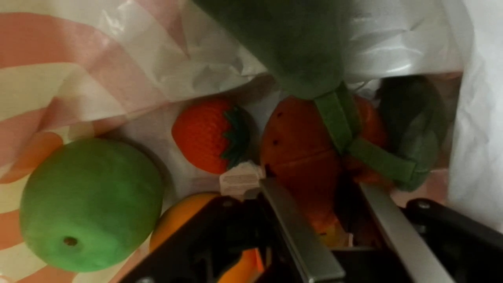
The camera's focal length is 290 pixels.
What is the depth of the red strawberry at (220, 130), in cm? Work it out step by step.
Physical size ≈ 4.5 cm
Edge pixels: (182, 153), (244, 117)
Size in the image = sqrt((244 - 182)^2 + (153 - 117)^2) = 72 px
Distance from the camera = focal length * physical size / size in the image = 290 * 4.5 / 72 = 18.1 cm
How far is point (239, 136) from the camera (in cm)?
18.0
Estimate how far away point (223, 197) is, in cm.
12.0
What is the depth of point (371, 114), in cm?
14.0
